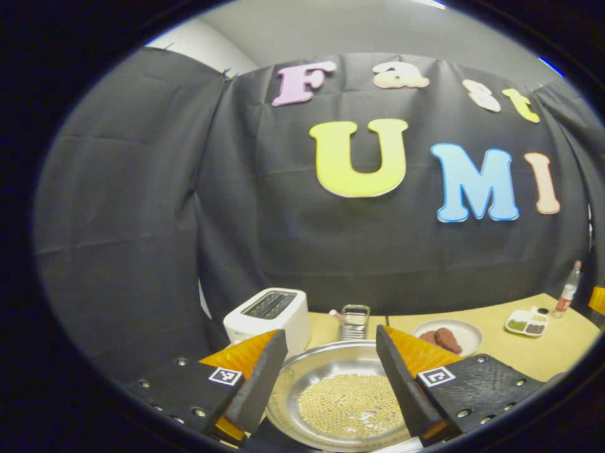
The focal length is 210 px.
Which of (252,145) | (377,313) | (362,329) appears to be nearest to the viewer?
(362,329)

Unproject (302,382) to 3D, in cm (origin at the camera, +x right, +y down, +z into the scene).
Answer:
(-1.7, 33.4, 27.3)

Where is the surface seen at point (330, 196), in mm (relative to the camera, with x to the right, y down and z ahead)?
(93, -115, 664)

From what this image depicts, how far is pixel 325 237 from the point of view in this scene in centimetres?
67.8

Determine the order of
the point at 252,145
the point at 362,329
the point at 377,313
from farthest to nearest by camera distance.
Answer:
the point at 252,145, the point at 377,313, the point at 362,329

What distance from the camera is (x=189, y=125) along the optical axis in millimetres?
735

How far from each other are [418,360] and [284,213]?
0.666m

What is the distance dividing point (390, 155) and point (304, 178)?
31.3 centimetres

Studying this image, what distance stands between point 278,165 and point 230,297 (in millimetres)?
651

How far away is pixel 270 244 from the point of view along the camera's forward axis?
73.6 cm

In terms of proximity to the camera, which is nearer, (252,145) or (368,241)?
(368,241)

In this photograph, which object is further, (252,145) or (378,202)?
(252,145)

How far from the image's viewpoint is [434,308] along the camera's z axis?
57.1cm

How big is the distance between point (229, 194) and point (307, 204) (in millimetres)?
336

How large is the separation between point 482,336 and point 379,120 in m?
0.866

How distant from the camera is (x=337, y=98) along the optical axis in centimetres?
64.4

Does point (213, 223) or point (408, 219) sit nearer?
point (408, 219)

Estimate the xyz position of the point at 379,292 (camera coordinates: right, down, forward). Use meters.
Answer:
(0.265, 0.267, 0.640)

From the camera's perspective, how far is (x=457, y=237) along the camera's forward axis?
0.543 metres

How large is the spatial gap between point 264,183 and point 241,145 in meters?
0.249

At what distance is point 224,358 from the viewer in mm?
93

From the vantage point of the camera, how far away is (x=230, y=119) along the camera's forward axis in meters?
0.783

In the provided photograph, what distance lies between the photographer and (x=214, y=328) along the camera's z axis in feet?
2.566
